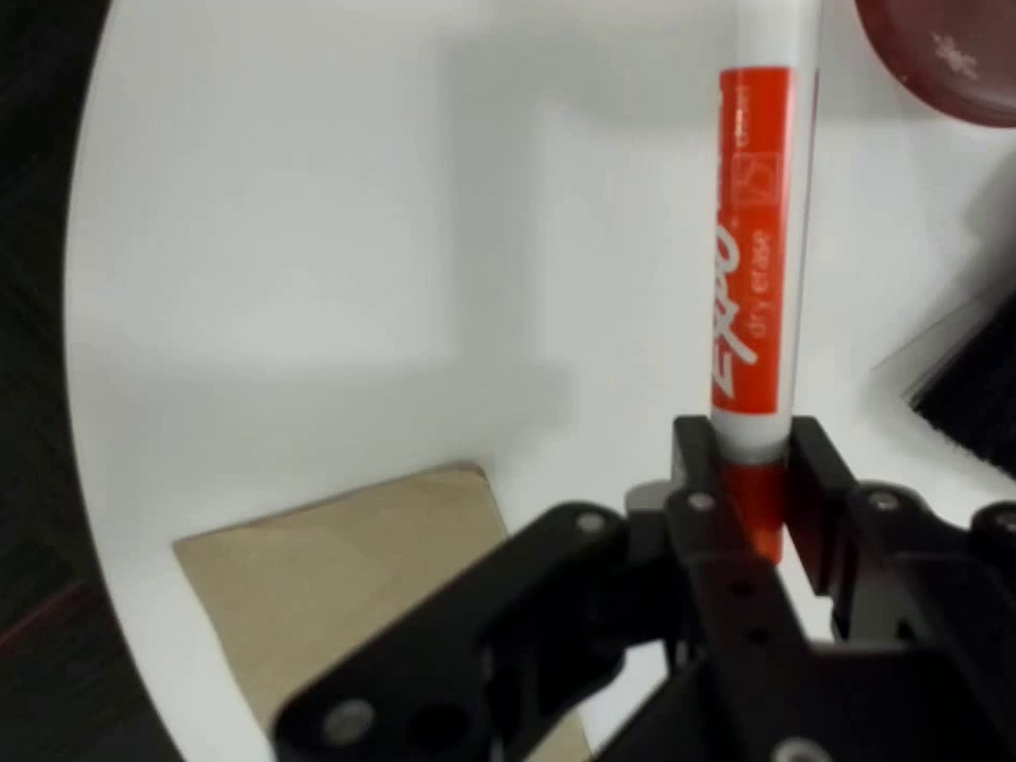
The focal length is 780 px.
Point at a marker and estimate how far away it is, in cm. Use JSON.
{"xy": [754, 242], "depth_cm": 14.1}
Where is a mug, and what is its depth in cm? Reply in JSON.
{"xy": [979, 64], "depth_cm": 16.8}
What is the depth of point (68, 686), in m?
1.124
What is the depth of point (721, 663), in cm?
8.3
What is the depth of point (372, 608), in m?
0.253
